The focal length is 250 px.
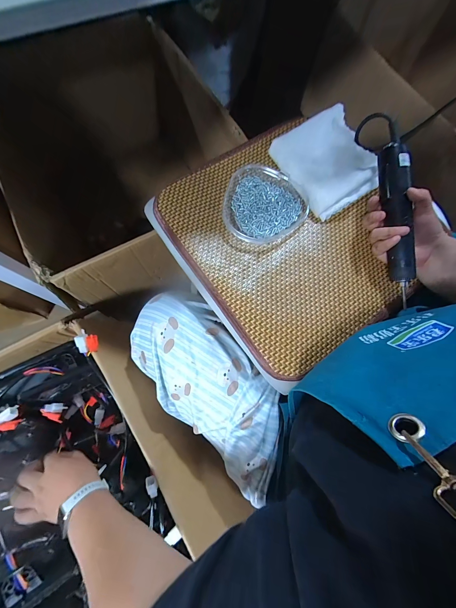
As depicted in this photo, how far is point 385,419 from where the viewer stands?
0.634ft

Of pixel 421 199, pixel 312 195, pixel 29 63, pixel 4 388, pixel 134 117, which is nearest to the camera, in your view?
pixel 421 199

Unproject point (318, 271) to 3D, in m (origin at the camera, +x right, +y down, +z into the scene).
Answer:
(0.146, -0.053, 0.403)

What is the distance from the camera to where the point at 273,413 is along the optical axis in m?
0.375

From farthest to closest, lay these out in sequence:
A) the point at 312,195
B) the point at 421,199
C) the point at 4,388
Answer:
the point at 4,388, the point at 312,195, the point at 421,199

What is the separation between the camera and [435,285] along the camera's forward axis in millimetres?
389

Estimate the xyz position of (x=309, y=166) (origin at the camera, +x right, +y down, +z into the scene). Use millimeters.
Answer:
(137, -230, 420)

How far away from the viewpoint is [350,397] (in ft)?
0.739

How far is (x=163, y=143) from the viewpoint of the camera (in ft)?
3.221

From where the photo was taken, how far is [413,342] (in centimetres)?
27.0

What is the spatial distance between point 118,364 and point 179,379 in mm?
161

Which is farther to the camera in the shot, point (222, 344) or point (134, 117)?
point (134, 117)

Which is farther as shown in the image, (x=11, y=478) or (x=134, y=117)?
(x=134, y=117)

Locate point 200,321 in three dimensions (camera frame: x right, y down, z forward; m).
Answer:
(-0.045, 0.028, 0.403)

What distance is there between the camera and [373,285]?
400 mm

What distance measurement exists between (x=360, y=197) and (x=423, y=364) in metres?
0.300

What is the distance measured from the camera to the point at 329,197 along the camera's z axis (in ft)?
1.376

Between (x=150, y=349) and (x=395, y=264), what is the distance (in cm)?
39.4

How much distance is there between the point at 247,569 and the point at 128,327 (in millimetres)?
737

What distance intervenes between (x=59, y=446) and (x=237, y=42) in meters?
1.142

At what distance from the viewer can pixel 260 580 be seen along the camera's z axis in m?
0.158

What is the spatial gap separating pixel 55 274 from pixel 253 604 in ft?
1.769

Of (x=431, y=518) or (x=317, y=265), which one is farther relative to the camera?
(x=317, y=265)
